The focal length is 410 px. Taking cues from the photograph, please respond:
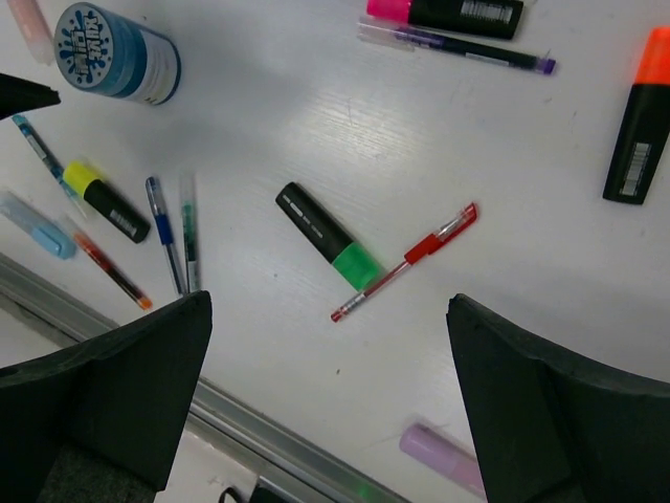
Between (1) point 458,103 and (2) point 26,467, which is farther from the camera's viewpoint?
(1) point 458,103

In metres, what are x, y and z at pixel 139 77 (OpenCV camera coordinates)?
(-0.165, -0.139, 0.329)

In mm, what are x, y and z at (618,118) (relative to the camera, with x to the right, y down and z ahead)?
(181, -85, 268)

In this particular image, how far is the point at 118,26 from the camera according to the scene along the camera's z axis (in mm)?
308

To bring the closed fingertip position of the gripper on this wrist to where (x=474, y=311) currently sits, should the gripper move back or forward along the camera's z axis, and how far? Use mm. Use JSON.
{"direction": "back", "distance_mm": 28}

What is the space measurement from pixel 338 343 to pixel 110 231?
26.6cm

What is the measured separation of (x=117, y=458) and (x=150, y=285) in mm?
361

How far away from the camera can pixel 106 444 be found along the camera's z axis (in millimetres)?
85

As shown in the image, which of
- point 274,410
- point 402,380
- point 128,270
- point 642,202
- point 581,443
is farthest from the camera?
point 128,270

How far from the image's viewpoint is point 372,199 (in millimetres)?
330

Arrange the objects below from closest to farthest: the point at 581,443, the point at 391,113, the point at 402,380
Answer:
the point at 581,443, the point at 391,113, the point at 402,380

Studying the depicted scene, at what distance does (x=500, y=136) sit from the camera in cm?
29.2

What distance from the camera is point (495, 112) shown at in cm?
29.1

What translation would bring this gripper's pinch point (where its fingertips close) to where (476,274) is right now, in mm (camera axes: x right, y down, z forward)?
(107, 0, 164)

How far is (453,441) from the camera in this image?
0.342m

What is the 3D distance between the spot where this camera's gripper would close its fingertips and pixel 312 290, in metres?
0.213

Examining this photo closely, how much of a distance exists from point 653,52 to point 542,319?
184 millimetres

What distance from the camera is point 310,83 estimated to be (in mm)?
330

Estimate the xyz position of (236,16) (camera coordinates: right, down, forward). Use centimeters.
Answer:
(-9.1, -19.4, 34.1)

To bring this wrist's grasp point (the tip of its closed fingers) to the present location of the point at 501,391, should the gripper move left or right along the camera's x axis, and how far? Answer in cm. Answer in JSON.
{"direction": "right", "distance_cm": 4.4}

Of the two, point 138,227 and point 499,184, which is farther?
point 138,227

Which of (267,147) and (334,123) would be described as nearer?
(334,123)

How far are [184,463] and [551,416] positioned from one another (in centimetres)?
46.3

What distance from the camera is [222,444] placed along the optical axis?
423 mm

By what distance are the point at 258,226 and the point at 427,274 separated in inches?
6.06

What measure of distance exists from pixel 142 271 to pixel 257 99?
21.3 centimetres

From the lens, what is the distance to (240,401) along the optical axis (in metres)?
0.407
